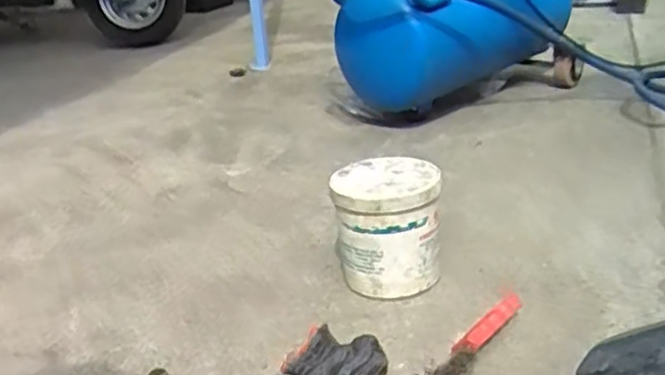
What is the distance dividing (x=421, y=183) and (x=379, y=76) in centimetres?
57.4

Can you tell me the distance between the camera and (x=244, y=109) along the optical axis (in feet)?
5.00

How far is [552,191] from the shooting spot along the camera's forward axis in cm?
99.1

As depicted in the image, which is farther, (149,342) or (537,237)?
(537,237)

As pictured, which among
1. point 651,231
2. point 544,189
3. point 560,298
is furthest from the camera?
point 544,189

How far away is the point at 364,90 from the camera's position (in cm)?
131.1

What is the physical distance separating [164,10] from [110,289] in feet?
4.23

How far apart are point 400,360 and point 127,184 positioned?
2.074 feet

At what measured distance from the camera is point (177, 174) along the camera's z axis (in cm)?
116.4

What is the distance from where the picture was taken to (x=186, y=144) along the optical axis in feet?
4.13

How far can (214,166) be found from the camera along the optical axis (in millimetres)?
1172

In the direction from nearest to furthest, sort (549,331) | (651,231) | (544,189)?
1. (549,331)
2. (651,231)
3. (544,189)

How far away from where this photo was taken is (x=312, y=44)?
1.94 meters

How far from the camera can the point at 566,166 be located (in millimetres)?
1070

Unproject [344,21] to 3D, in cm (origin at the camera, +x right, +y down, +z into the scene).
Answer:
(2.2, -28.3, 125.2)

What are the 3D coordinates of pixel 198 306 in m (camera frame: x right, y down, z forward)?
(-0.149, 0.133, 0.807)

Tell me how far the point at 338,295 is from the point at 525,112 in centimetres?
68.6

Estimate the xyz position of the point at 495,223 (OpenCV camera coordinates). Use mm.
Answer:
(208, 45, 900)

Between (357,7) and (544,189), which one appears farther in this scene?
(357,7)

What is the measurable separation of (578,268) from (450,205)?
0.786ft

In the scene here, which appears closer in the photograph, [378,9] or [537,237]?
[537,237]

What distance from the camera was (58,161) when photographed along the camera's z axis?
1.33 meters

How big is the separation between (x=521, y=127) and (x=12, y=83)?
1.21 m
